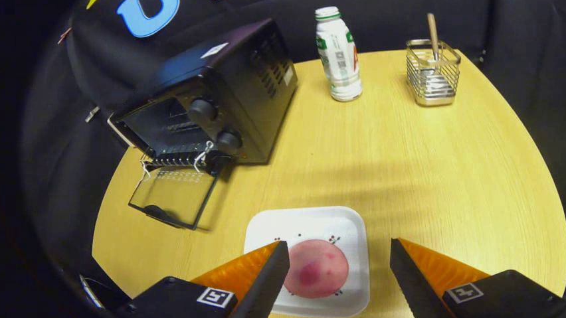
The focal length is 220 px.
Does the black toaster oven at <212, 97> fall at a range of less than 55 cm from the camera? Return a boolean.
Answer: True
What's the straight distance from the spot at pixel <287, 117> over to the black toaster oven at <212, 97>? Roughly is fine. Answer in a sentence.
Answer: The Euclidean distance from the spot at pixel <287, 117> to the black toaster oven at <212, 97> measures 21 cm.
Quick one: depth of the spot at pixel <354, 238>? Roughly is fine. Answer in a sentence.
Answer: From where the picture was taken, the spot at pixel <354, 238> is about 22 cm away.
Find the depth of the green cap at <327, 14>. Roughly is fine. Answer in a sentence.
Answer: From the lens, the green cap at <327, 14> is about 26 cm away.
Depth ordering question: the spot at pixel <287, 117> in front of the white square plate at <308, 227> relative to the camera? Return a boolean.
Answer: False
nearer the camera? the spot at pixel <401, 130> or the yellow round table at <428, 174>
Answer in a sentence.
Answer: The nearer to the camera, of the spot at pixel <401, 130> and the yellow round table at <428, 174>, is the yellow round table at <428, 174>.
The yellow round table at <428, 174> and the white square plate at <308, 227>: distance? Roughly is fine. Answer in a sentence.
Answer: Between the yellow round table at <428, 174> and the white square plate at <308, 227>, the distance is 17 cm.
